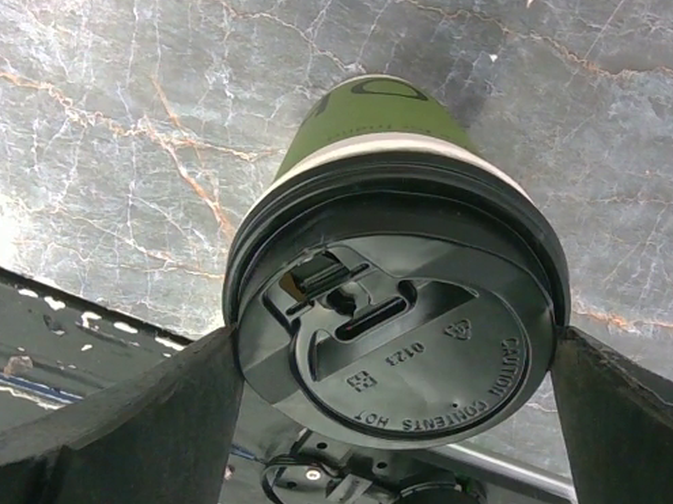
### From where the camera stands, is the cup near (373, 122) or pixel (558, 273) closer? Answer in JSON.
{"answer": "pixel (558, 273)"}

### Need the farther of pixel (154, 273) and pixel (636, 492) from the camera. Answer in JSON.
{"answer": "pixel (154, 273)"}

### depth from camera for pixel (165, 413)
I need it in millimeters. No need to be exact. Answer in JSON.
{"answer_mm": 102}

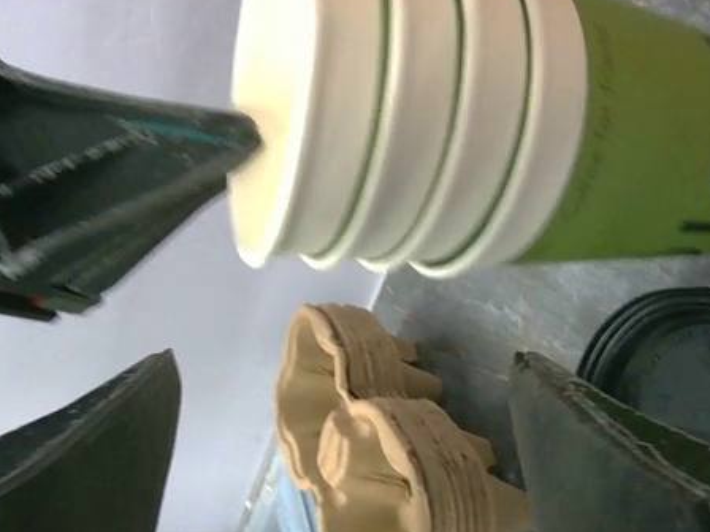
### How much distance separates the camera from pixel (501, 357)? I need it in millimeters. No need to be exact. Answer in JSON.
{"answer_mm": 376}

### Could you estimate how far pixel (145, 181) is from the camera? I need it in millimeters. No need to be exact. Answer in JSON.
{"answer_mm": 204}

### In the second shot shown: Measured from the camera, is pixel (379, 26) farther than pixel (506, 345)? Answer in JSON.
{"answer": false}

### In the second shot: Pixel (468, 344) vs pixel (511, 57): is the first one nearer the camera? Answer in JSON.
{"answer": false}

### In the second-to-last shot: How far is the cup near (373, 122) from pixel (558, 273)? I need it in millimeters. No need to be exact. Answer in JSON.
{"answer_mm": 64}

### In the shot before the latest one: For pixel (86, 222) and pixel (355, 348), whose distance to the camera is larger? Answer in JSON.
{"answer": "pixel (86, 222)"}

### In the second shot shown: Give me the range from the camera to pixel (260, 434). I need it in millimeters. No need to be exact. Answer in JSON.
{"answer_mm": 714}

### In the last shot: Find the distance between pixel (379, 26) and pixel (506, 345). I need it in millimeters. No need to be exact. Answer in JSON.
{"answer_mm": 266}

